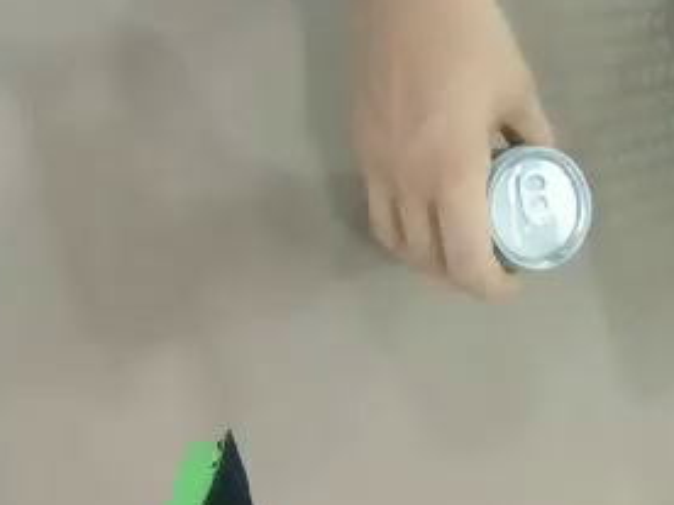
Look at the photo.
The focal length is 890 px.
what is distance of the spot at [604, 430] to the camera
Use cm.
I'd say 50.4 cm.
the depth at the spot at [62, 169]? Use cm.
44.4 cm or so.
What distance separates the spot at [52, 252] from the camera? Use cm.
I'd say 44.6 cm.
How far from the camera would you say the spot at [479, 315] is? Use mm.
Its depth is about 487 mm.
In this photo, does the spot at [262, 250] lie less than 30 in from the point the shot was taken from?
Yes.
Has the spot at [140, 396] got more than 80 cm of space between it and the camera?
No.
